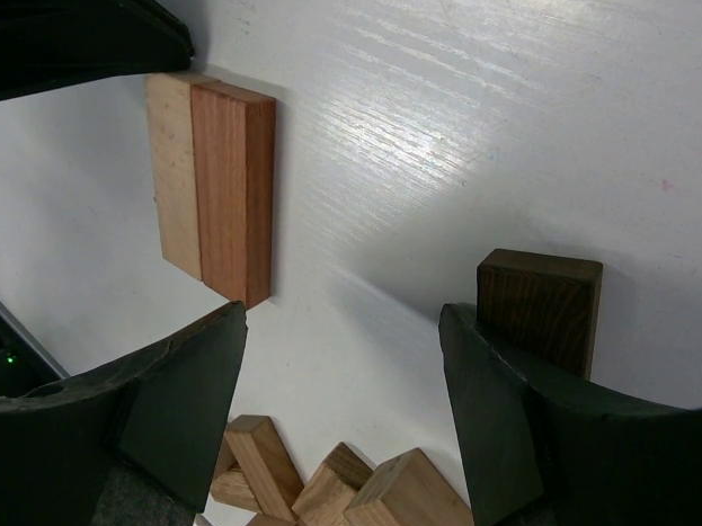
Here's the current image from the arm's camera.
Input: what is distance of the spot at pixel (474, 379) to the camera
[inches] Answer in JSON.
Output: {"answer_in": 4.1}
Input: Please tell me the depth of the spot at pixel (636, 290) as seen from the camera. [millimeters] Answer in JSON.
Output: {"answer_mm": 113}
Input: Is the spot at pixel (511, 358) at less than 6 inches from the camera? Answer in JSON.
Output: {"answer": true}
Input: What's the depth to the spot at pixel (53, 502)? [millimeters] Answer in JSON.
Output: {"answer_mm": 63}
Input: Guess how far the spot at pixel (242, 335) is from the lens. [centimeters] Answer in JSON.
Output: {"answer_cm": 14.9}
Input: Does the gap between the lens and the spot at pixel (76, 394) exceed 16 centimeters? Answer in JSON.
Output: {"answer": false}
